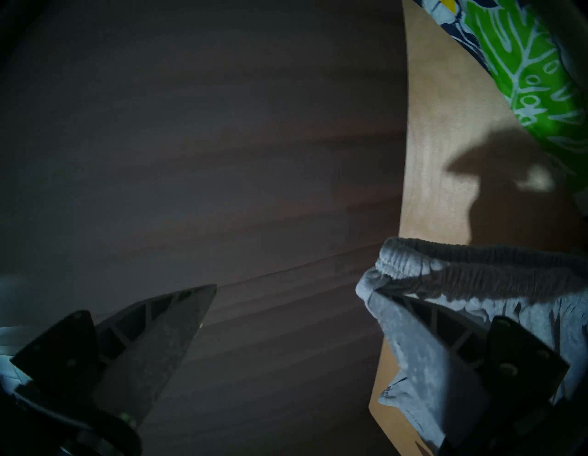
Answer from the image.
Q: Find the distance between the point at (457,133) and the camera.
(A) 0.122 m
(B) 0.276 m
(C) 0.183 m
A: C
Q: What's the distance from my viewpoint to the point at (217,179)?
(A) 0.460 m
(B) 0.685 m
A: B
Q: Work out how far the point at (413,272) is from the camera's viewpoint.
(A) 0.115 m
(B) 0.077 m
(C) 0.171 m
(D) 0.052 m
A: A
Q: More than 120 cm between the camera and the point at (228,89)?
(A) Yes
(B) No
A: B
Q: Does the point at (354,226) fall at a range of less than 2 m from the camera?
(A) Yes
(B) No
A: A
